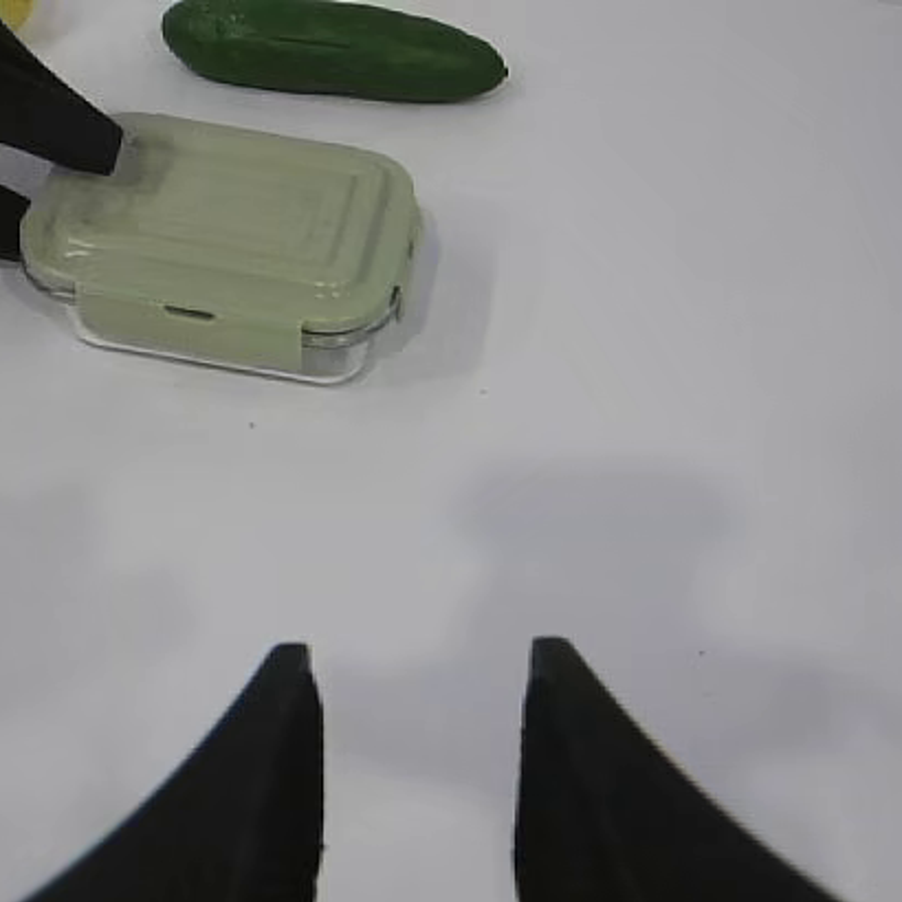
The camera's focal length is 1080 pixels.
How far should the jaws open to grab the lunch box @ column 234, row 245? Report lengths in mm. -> About 104mm.
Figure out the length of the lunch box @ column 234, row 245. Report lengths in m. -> Somewhere around 0.150m.
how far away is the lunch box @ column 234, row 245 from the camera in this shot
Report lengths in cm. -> That's 41.7cm.
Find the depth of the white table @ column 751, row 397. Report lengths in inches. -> Approximately 18.1in.
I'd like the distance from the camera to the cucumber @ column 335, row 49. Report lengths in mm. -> 538mm or so.
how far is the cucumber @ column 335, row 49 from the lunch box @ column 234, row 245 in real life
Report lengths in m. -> About 0.175m.
